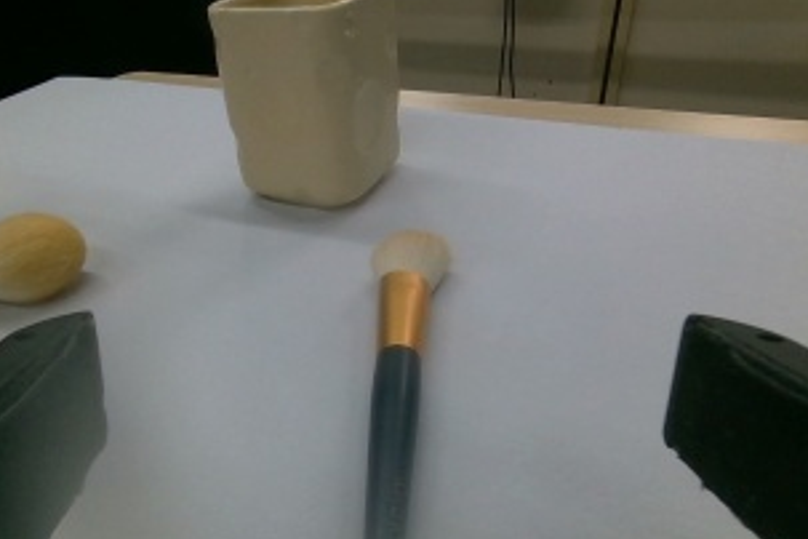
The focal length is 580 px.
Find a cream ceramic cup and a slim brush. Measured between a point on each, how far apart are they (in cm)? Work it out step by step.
Cream ceramic cup: pixel (305, 36), depth ≈ 27.3 cm
Slim brush: pixel (412, 254), depth ≈ 25.5 cm
Difference across the image ≈ 11.5 cm
Depth difference = 27.3 - 25.5 = 1.8 cm
Distance = √(difference across the image² + depth difference²) = √(11.5² + 1.8²) = 11.6 cm
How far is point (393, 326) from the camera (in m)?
0.225
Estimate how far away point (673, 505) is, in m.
0.168
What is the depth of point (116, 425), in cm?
21.7
